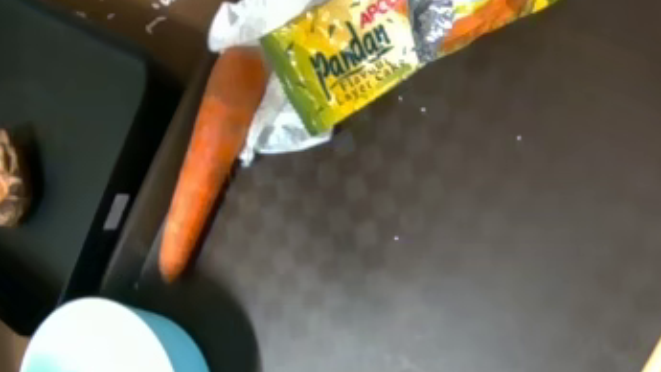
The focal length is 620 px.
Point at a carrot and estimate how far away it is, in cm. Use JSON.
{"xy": [238, 71], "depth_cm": 32.3}
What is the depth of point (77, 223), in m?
0.404
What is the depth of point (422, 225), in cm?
30.2
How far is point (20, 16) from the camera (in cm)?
43.7
